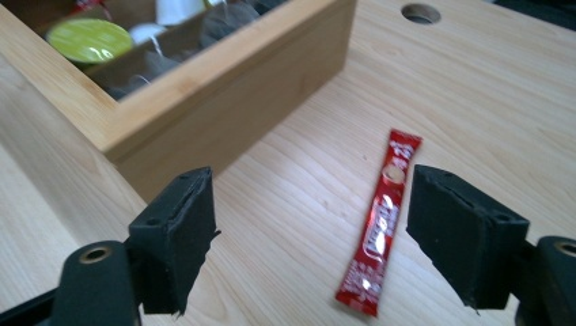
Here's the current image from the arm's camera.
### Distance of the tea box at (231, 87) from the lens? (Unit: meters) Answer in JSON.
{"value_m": 0.189}

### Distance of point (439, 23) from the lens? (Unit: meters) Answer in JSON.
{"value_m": 0.358}

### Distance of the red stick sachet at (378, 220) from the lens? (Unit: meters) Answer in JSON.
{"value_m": 0.203}

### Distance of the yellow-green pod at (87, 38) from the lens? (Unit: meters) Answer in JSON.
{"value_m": 0.219}

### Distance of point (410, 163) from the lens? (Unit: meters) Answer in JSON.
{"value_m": 0.244}

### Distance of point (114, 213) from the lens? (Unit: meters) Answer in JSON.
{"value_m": 0.216}

